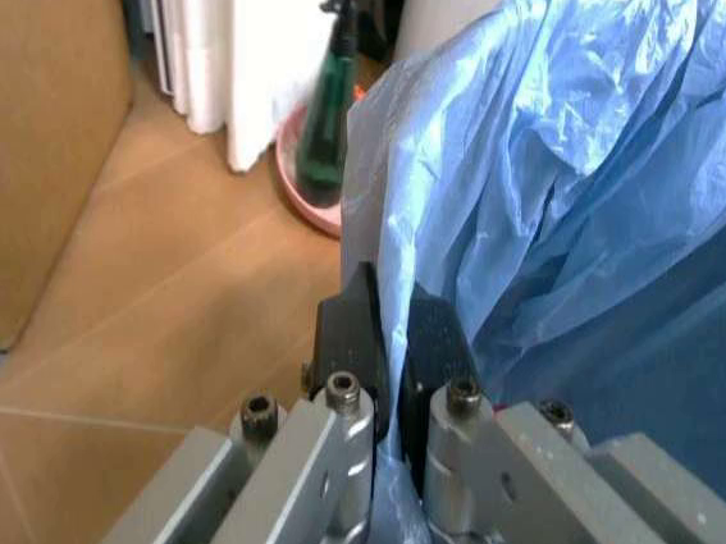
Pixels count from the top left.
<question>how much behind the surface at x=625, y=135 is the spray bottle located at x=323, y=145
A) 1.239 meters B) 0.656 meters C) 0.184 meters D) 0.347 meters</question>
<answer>D</answer>
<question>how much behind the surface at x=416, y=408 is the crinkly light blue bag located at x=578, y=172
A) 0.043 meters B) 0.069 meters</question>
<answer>B</answer>
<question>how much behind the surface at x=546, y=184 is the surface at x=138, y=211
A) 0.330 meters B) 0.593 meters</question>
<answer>A</answer>
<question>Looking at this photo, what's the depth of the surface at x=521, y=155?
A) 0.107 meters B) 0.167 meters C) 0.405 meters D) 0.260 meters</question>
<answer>B</answer>
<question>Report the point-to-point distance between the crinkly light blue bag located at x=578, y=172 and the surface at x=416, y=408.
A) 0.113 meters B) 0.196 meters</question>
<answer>A</answer>
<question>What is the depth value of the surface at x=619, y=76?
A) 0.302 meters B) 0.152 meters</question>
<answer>B</answer>
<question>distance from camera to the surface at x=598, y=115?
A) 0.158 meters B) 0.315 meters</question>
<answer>A</answer>
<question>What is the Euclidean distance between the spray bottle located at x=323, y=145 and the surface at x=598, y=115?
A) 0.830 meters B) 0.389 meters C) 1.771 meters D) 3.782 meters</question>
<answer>B</answer>
